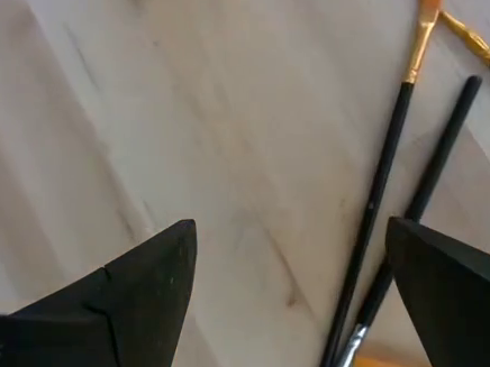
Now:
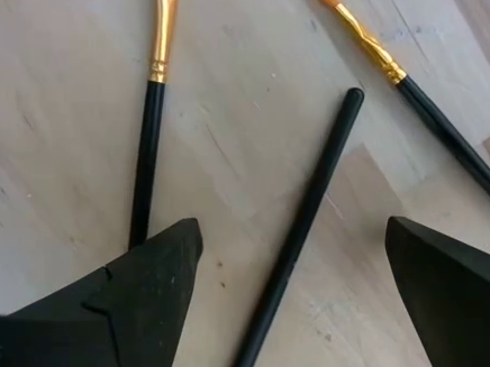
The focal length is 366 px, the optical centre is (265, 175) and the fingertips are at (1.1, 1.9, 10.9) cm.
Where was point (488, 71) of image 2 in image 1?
out of view
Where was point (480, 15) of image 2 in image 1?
out of view
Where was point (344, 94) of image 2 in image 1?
[465, 82]
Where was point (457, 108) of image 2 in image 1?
out of view
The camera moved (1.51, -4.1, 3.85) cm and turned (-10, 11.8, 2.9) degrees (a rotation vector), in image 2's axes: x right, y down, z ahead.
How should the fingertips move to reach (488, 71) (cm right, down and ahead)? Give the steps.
In image 1: out of view, so can't triangulate
Estimated depth ≈ 10.4 cm
Right of the camera = (x − centre x) × depth ÷ focal length = (488 − 265) × 10.4 ÷ 366 = 6.3 cm
Down from the camera = (y − centre y) × depth ÷ focal length = (71 − 175) × 10.4 ÷ 366 = -3.0 cm
Offset = (right, down, depth) − fingertips = (6.3, -3.0, 10.4) − (1.1, 1.9, 10.9) = (5.2, -4.9, -0.5) cm
Between the fingers? no
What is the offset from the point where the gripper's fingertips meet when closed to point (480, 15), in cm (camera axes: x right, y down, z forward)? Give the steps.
In image 1: out of view, so can't triangulate
Estimated depth ≈ 10.1 cm
Right of the camera = (x − centre x) × depth ÷ focal length = (480 − 265) × 10.1 ÷ 366 = 5.9 cm
Down from the camera = (y − centre y) × depth ÷ focal length = (15 − 175) × 10.1 ÷ 366 = -4.4 cm
Offset = (right, down, depth) − fingertips = (5.9, -4.4, 10.1) − (1.1, 1.9, 10.9) = (4.8, -6.3, -0.8) cm
Between the fingers? no
